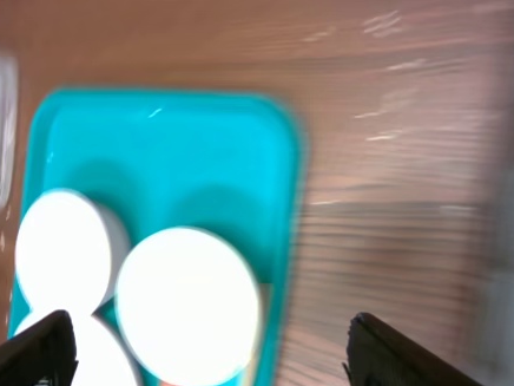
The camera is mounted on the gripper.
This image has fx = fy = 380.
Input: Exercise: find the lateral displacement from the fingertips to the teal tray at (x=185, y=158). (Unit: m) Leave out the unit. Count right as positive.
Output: -0.024
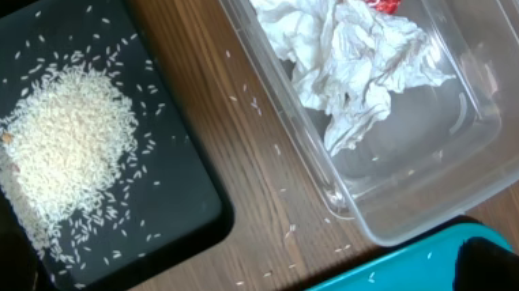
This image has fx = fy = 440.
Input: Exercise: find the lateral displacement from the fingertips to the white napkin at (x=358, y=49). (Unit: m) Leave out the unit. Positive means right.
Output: +0.097
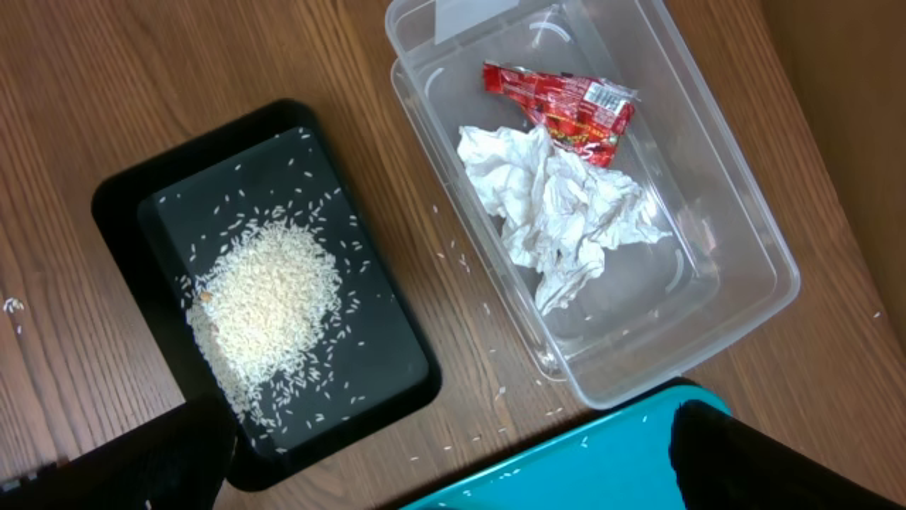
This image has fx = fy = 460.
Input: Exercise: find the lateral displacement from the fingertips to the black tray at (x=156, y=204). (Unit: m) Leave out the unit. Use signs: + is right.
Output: -0.254
